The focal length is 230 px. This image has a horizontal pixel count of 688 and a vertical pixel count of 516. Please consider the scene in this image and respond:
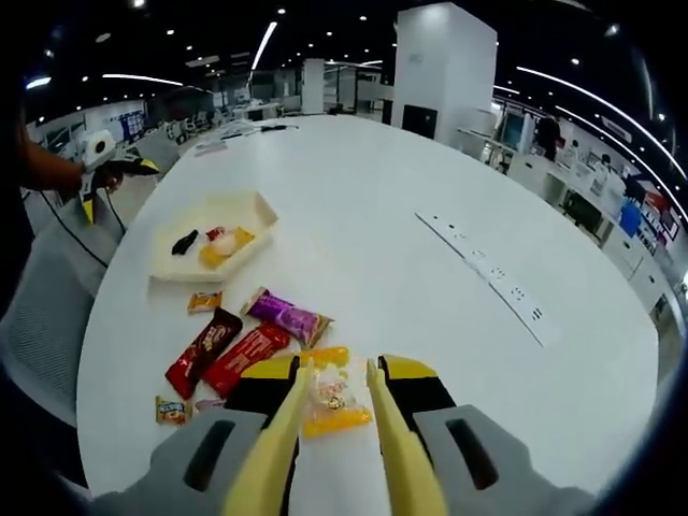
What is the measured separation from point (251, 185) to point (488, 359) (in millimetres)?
521

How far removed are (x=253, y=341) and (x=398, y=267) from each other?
18.7 centimetres

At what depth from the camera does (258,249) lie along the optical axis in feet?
0.937

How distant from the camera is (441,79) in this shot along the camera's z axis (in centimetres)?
186.8

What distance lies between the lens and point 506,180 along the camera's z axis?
0.631m

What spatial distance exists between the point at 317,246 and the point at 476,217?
317mm

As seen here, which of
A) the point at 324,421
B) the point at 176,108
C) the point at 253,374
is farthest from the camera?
the point at 176,108

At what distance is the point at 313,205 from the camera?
0.385 metres

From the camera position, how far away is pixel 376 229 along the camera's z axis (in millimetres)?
336

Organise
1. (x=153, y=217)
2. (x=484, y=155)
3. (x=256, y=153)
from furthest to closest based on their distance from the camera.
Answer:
(x=484, y=155)
(x=256, y=153)
(x=153, y=217)

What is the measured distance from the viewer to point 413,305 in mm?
231

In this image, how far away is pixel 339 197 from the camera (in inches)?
16.32

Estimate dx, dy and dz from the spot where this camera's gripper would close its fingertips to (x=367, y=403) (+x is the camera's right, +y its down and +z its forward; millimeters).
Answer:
(9, 59, 27)

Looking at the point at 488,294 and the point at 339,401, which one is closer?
the point at 339,401

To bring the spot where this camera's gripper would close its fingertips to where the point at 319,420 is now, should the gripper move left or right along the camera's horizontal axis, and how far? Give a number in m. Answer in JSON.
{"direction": "left", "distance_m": 0.027}

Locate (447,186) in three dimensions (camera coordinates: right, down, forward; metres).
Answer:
(0.261, -0.180, 0.495)

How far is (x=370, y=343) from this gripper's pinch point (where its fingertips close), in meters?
0.075

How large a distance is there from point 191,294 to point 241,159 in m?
0.549

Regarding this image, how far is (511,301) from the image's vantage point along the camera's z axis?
0.756 feet

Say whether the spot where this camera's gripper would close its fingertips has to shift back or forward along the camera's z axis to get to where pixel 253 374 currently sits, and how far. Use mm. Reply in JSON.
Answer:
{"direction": "back", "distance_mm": 46}

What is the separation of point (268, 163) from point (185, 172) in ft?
1.026

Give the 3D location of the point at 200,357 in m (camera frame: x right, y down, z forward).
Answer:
(-0.127, 0.088, 0.163)

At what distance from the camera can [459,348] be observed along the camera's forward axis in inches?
7.47

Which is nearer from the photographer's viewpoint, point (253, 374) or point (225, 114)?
point (253, 374)

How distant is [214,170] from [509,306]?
74.9cm

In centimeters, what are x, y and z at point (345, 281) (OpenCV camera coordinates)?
(0.5, 2.4, 25.6)

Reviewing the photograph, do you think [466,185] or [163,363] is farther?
[466,185]
